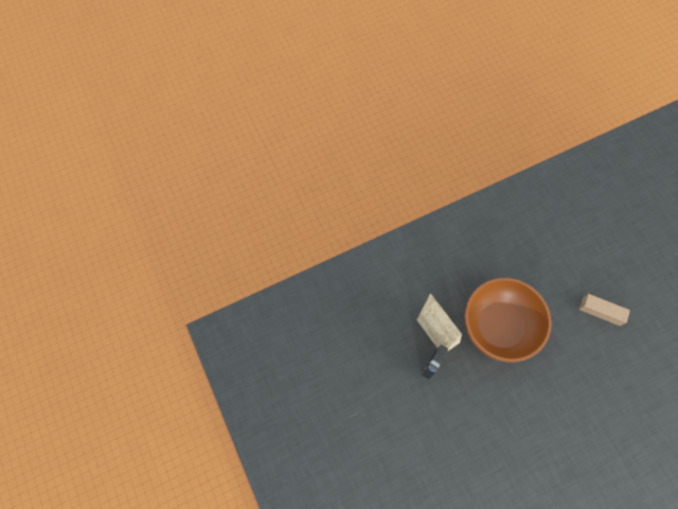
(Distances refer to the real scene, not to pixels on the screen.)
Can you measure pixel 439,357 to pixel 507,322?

About 7.1 inches

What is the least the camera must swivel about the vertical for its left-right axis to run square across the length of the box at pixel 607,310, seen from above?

About 65 deg

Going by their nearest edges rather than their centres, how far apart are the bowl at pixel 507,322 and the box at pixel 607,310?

About 3.0 inches

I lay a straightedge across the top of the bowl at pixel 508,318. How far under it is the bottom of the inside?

About 1.8 inches

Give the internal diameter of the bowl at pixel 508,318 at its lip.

About 5.5 inches

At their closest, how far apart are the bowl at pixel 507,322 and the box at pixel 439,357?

About 2.1 inches

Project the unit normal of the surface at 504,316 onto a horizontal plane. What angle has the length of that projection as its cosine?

About 90 deg

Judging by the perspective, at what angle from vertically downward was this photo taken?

About 19 deg

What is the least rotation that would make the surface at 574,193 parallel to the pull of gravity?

About 90 deg

